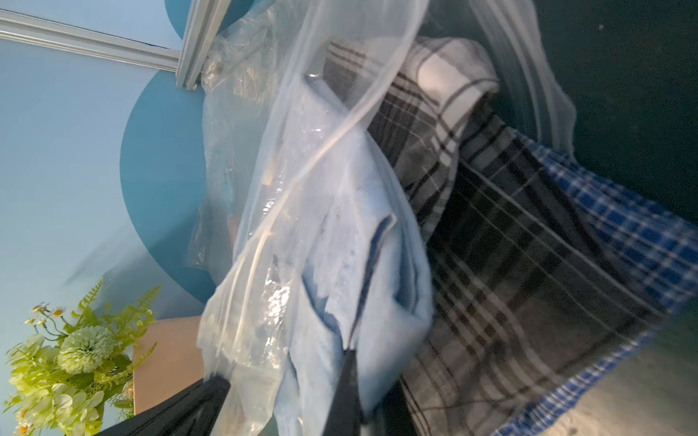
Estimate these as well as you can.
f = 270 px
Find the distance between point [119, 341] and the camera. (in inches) 19.8in
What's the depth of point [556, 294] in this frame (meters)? 0.096m
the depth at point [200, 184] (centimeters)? 66.8cm
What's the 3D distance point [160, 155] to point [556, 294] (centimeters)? 73.9cm
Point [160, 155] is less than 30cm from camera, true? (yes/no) no
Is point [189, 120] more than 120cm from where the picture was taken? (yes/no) no
